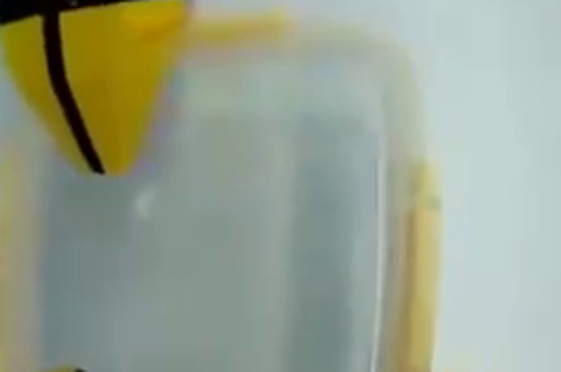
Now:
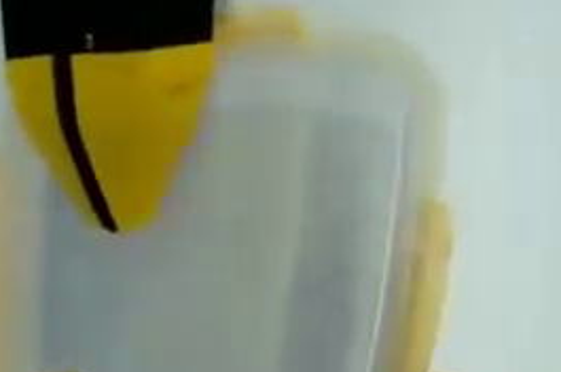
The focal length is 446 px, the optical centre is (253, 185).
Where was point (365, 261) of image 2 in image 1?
[350, 245]
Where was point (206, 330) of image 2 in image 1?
[195, 333]
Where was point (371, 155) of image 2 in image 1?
[346, 141]
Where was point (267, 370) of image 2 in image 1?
[262, 369]
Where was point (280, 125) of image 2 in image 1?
[254, 119]
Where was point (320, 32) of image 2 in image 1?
[287, 28]
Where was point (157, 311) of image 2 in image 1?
[143, 318]
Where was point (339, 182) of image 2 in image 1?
[317, 170]
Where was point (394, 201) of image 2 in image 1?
[374, 184]
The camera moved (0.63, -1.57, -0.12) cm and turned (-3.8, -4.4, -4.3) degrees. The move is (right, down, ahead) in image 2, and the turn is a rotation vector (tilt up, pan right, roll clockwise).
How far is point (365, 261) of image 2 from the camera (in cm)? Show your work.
In image 1: (350, 245)
Lens distortion: small
Without the rotation = (350, 245) rotated by (3.8, 4.4, 4.3) degrees = (382, 224)
Disparity in y = 224 - 261 = -37 px
Pixels from centre = 224 - 185 = 39 px
Depth = (focal length * move down - pixels from centre * move ahead) / disparity = (446 * (-1.57) - 39 * (-0.12)) / (-37) = (-700.22 - (-4.68)) / (-37) = -695.54 / (-37) = 18.8 cm
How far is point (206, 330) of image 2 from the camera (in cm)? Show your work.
In image 1: (195, 333)
Lens distortion: too large to triangulate
Depth: about 20.2 cm
